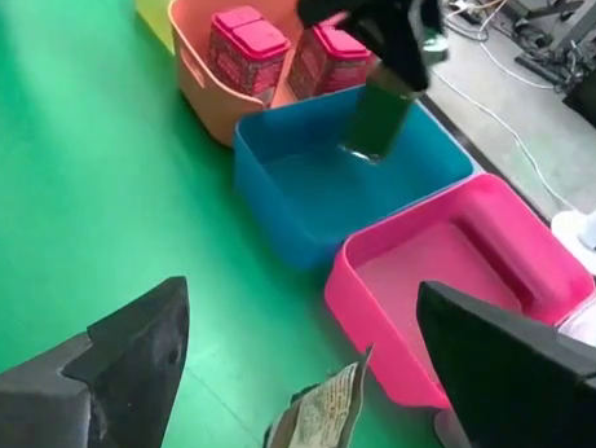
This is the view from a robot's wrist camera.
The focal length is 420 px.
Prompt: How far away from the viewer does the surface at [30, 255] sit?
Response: 288 mm

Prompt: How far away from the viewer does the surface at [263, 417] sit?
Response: 278 mm

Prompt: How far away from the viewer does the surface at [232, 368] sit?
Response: 289 mm

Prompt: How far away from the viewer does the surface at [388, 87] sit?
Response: 305 mm

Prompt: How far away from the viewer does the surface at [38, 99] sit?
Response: 365 mm

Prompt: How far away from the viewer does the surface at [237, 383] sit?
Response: 284 mm

